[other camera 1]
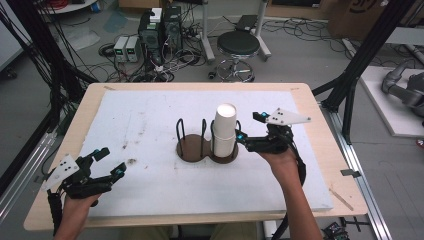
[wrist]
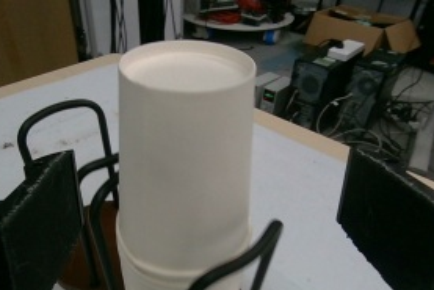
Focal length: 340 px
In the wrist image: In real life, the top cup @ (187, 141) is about 10.4 centimeters long.
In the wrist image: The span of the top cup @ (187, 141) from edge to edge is 5.4 centimeters.
